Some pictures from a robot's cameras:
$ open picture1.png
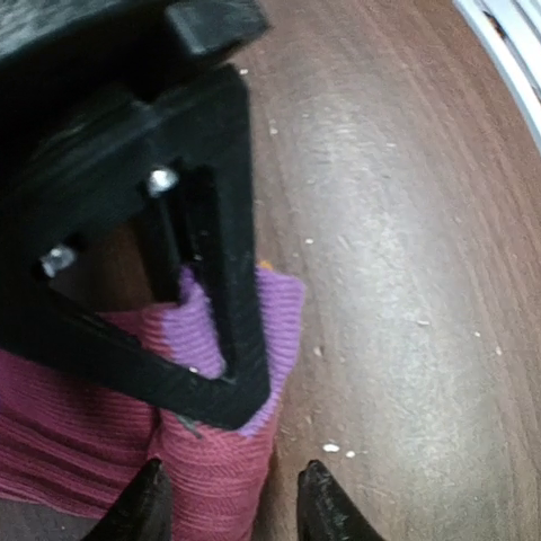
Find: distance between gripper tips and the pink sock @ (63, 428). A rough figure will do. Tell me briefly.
That's about 6 cm.

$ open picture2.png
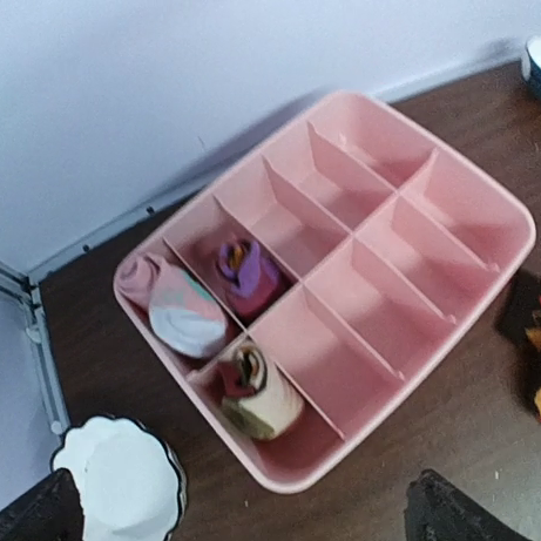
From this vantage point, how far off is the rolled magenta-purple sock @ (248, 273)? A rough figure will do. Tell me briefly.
I'd estimate 29 cm.

